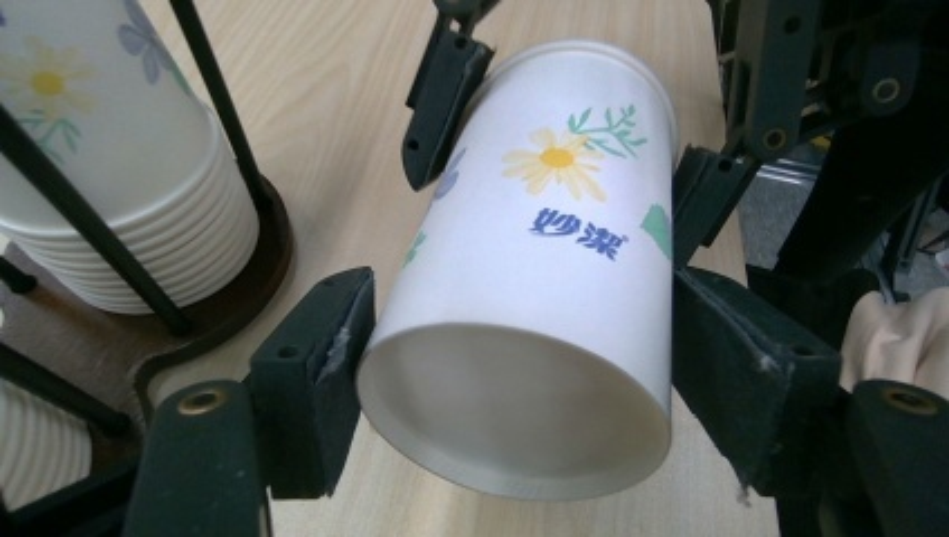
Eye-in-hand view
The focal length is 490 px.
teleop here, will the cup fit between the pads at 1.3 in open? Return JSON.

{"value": false}

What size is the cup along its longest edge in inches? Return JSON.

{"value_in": 4.0}

